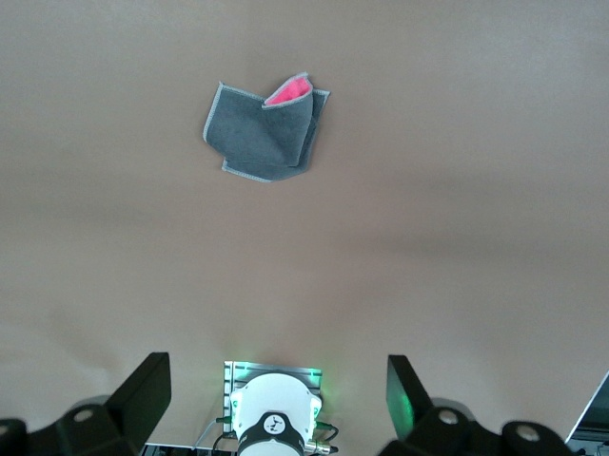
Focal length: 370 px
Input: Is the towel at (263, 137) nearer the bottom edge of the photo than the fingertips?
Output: No.
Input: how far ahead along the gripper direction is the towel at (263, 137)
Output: 0.398m.
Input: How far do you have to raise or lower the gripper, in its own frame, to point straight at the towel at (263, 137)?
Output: Up by 0.151m.
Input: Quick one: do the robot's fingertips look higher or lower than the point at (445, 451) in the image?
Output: Higher.
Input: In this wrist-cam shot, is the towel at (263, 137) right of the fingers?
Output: No.
